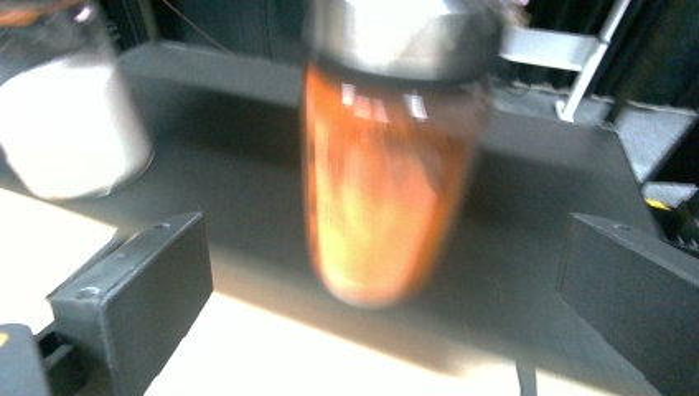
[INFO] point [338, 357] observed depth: 30.1 cm.
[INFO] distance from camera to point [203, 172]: 38.4 cm.
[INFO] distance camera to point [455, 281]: 30.3 cm.
